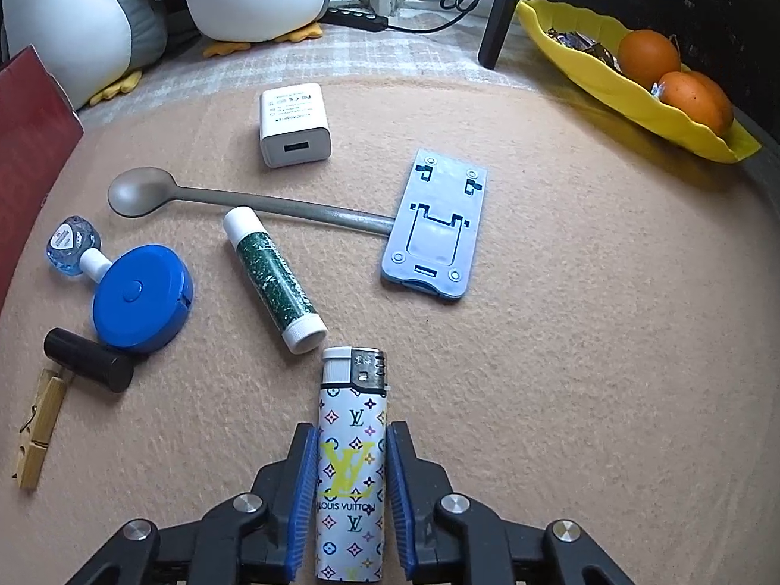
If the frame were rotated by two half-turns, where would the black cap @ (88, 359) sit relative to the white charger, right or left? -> left
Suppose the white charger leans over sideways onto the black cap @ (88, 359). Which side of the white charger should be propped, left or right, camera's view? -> left
